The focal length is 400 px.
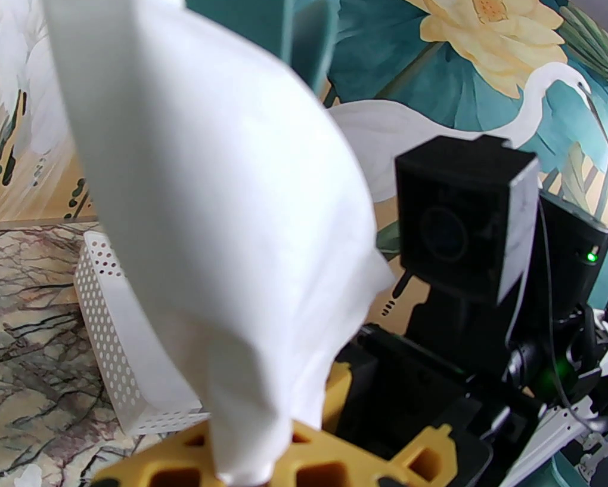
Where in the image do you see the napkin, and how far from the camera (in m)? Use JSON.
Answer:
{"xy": [222, 230], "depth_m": 0.046}

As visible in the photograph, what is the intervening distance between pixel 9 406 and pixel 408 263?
0.40m

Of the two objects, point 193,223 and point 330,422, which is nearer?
point 193,223

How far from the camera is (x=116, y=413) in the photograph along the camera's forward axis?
377mm

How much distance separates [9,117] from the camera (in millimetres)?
422

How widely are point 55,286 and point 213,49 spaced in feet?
1.83

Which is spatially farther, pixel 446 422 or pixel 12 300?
pixel 12 300

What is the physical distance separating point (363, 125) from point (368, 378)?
62.1 cm

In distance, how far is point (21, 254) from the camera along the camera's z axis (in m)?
0.47

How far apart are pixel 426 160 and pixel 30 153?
23.79 inches

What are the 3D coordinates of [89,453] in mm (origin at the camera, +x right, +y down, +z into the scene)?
(-208, 217, 316)

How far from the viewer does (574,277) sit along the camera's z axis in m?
0.16

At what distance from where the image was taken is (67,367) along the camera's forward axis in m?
0.39

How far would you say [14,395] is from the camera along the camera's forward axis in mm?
303

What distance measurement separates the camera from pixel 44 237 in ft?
1.78

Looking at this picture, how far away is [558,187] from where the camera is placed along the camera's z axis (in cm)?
59.9

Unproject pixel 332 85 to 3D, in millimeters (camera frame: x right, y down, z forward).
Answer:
(60, -297, 714)

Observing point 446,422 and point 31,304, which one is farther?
point 31,304
